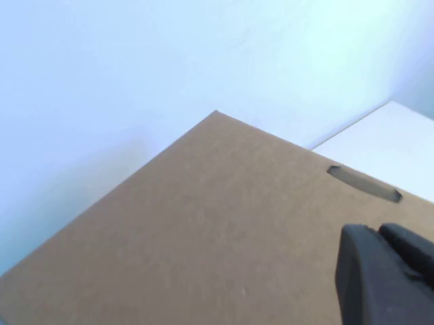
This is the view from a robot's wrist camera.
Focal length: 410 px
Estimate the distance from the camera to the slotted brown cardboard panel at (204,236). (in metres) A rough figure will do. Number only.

0.32

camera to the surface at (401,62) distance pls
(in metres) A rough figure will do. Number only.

0.83

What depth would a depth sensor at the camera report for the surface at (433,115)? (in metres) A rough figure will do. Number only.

1.04

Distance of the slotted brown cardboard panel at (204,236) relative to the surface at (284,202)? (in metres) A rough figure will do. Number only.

0.07

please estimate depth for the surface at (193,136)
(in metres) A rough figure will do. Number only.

0.41

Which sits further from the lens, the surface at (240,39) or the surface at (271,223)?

surface at (240,39)

